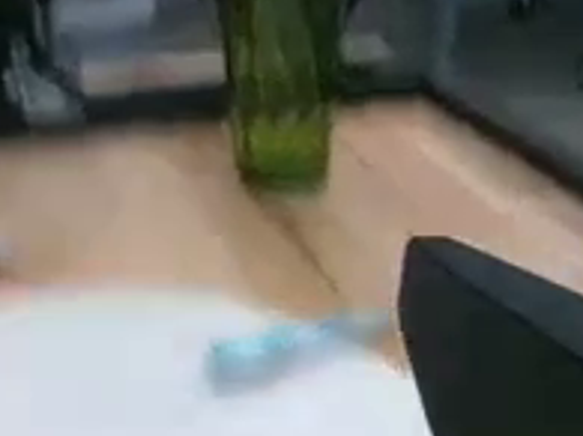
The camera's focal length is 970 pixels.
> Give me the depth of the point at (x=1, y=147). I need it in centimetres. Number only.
72.6
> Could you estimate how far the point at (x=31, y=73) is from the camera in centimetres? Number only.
77.3
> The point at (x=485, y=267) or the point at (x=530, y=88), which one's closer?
point at (x=485, y=267)
